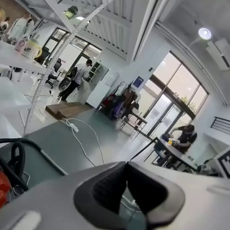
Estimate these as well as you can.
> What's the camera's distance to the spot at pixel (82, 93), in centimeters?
roughly 376.1 centimeters
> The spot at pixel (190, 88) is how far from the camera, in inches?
roughly 170.3 inches
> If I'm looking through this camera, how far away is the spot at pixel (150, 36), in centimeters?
roughly 363.4 centimeters
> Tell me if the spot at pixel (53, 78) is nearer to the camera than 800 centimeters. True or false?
true
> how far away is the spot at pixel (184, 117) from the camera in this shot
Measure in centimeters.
roughly 460.3 centimeters
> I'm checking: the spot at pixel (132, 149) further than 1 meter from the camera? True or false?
true
